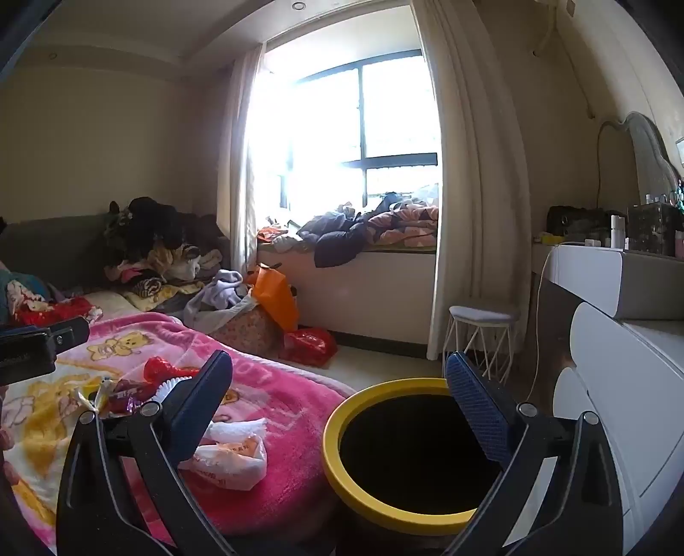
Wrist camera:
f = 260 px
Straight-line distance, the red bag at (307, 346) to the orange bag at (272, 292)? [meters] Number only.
0.4
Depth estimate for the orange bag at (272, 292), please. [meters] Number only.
1.6
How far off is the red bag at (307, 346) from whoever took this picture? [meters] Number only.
1.6
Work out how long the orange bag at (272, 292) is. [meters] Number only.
0.4
